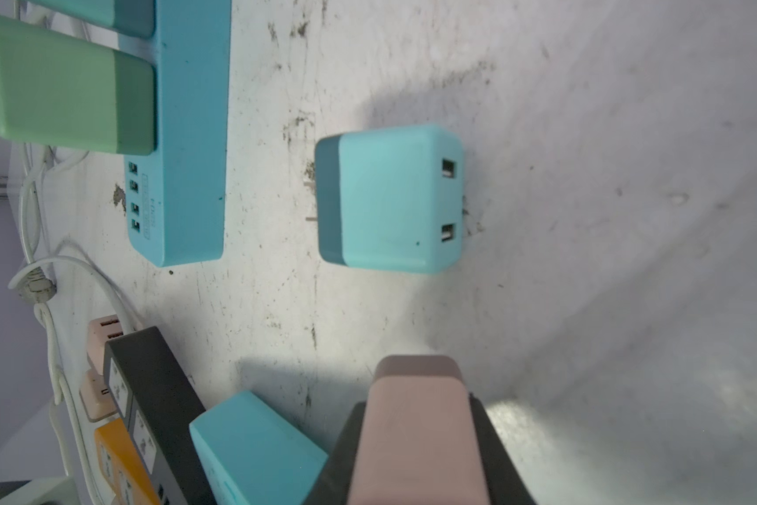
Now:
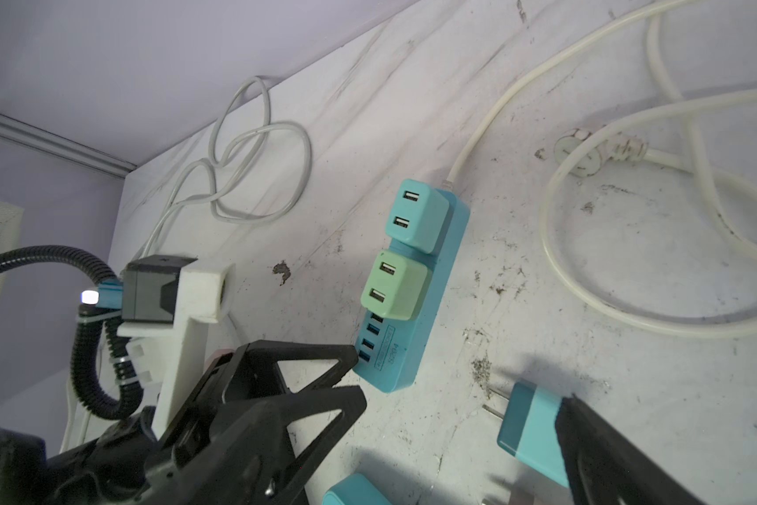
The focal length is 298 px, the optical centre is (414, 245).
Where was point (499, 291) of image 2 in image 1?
[302, 32]
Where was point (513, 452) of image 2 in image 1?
[342, 259]
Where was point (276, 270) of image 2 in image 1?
[116, 201]
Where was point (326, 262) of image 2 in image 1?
hidden
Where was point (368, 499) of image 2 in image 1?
[240, 416]
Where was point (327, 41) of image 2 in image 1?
out of view
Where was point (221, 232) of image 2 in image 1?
[71, 192]
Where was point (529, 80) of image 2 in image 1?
out of view
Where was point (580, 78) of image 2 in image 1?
out of view
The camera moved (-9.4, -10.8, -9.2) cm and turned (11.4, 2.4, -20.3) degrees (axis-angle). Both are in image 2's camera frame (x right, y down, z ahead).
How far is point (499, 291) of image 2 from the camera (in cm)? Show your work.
In image 1: (302, 32)
Lens distortion: small, but non-square pixels can throw off triangulation
Depth by eye ≈ 23.8 cm
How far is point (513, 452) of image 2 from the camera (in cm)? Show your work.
In image 1: (342, 259)
Lens distortion: small, but non-square pixels can throw off triangulation
Depth by eye ≈ 18.8 cm
